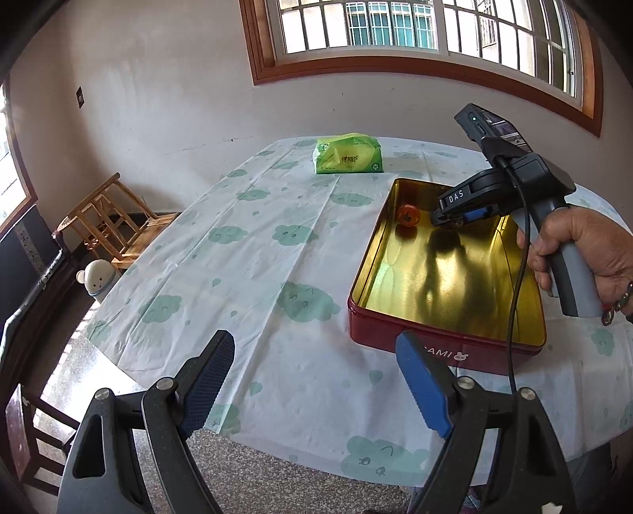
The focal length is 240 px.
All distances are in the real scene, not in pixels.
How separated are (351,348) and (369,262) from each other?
0.079 m

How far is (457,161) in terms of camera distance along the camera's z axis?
489 mm

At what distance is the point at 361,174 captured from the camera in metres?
0.445

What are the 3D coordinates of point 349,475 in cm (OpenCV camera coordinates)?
(2.5, 14.9, 12.6)

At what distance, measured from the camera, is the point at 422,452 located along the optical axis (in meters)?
0.128

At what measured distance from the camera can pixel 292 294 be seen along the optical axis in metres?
0.253

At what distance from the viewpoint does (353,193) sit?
1.295 feet

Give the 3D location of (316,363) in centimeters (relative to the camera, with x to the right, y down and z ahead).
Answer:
(0.1, 8.1, 19.6)

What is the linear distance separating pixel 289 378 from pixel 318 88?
977 mm

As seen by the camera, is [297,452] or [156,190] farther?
[156,190]

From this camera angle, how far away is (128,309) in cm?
26.2

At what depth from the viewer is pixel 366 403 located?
0.166m

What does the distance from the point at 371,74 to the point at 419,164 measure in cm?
50.7

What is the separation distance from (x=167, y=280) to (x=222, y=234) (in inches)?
4.35

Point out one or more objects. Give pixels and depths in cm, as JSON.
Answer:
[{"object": "red tin", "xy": [434, 330], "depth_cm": 15.5}, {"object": "green tissue pack", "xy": [347, 158], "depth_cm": 43.7}, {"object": "red tomato", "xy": [409, 214], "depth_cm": 29.7}, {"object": "wooden chair", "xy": [111, 222], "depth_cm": 91.4}]

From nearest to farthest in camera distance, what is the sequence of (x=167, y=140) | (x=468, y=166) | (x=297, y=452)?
(x=297, y=452) → (x=468, y=166) → (x=167, y=140)

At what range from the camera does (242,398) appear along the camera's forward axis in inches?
7.00

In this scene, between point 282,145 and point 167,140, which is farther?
point 167,140
